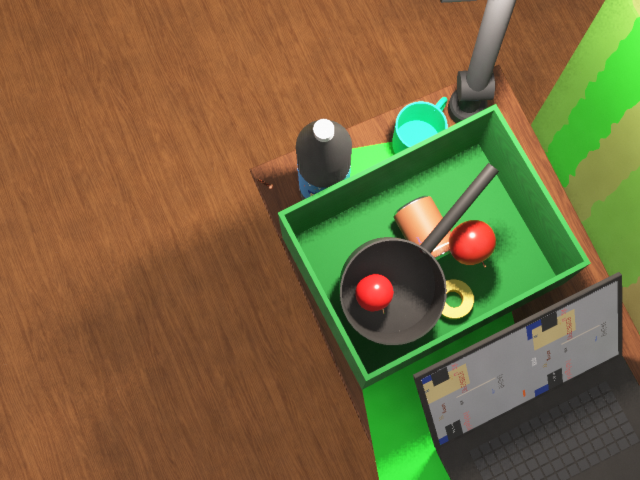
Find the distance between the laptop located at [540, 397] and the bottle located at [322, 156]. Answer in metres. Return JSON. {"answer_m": 0.56}
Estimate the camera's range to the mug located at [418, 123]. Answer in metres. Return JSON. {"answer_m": 1.73}
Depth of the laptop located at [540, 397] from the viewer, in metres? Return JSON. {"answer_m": 1.61}
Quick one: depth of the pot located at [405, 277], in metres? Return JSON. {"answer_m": 1.60}
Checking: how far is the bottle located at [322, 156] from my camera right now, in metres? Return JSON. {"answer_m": 1.45}
